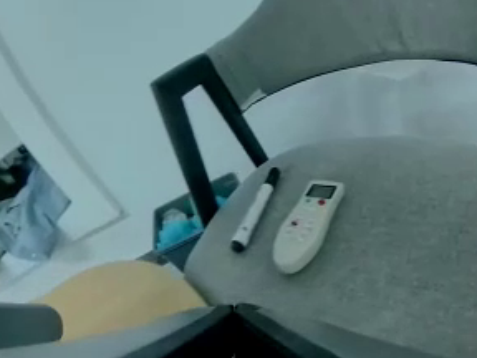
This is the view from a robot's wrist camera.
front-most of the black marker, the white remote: white remote
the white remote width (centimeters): 4.4
